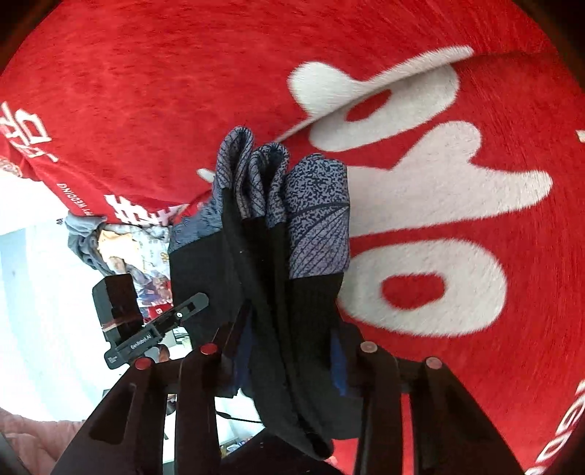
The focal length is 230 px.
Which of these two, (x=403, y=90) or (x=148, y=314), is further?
(x=148, y=314)

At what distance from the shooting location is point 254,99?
134 millimetres

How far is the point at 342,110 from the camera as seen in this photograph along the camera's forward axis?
0.531ft

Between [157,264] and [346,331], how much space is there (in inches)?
36.29

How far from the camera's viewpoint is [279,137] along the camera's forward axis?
6.94 inches

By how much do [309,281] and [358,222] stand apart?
76 mm

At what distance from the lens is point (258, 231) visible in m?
0.118

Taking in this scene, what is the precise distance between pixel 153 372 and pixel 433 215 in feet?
0.539

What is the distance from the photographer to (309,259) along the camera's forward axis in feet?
0.356

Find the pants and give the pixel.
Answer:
(278,292)

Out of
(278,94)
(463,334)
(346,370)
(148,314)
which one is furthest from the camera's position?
(148,314)

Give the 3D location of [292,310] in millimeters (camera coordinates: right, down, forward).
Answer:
(3, 32, 109)

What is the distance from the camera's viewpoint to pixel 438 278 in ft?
0.369

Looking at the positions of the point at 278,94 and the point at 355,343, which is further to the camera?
the point at 278,94

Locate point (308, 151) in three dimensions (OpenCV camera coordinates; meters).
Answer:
(0.021, -0.090, 0.198)

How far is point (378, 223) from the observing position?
148 millimetres

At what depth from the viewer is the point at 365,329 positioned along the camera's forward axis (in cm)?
15.5

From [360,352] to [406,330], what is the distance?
0.244ft

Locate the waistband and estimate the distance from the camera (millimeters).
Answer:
(314, 212), 106 millimeters
